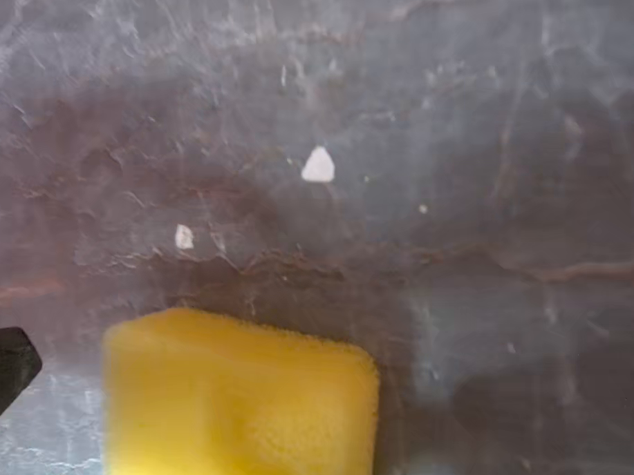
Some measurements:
- I'd like the distance from the camera to the yellow rectangular foam sponge at column 245, row 418. Answer in cm.
= 10.2
- Is pixel column 379, row 32 nearer to the camera than pixel column 142, row 187, or the other way round?
= pixel column 379, row 32
- Tell me the distance between the camera and pixel column 540, row 41. Answer in cm.
= 10.0
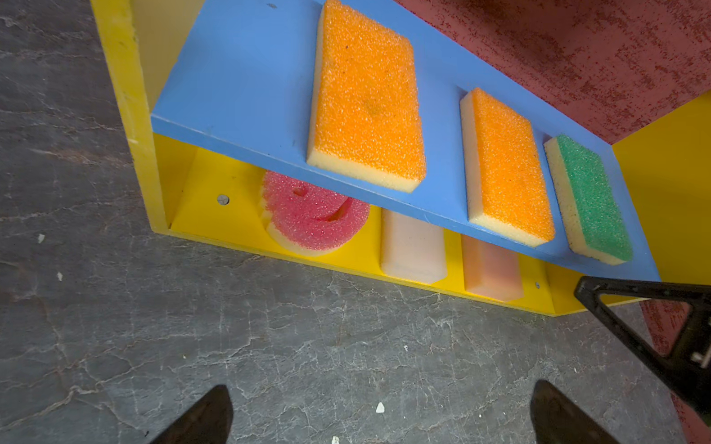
- I'd like the distance from the camera to the red-pink smiley sponge at column 313, row 217. Answer in cm.
= 27.3
- Is pixel column 240, row 323 nearer to the camera than pixel column 142, row 383, or the other way round?
= pixel column 142, row 383
- Tell me the distance between the camera and pixel column 259, row 24. Answer in cm.
= 19.8
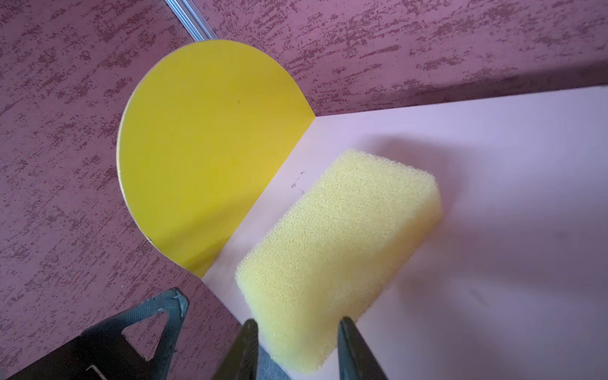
- I'd like the distance from the camera to pixel column 437, row 350. Answer in cm.
= 10.5
- Is the yellow sponge at column 338, row 253 nearer to the camera than pixel column 87, row 196, or the other way round?
= yellow sponge at column 338, row 253
- Tell me the distance between the camera and pixel column 565, row 358. Answer in cm.
= 8.7
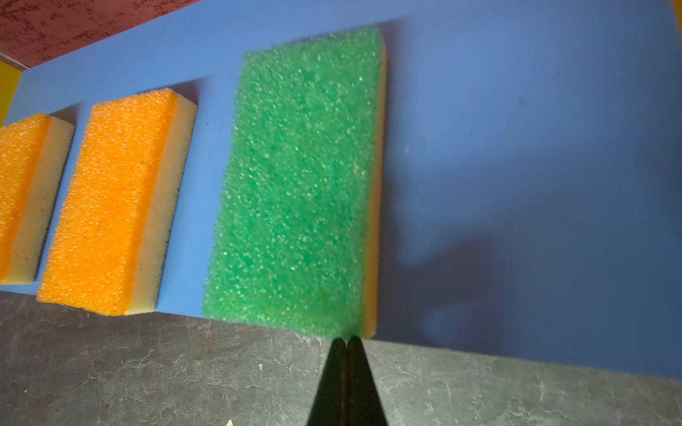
- I'd like the distance from the camera to the green sponge at column 298, row 189. Answer in cm.
= 10.9
- Is pixel column 110, row 113 nearer to the camera than pixel column 301, row 131, or the other way round?
= pixel column 301, row 131
- Tell me the distance between the camera and pixel column 366, row 45. Answer in cm.
= 11.4
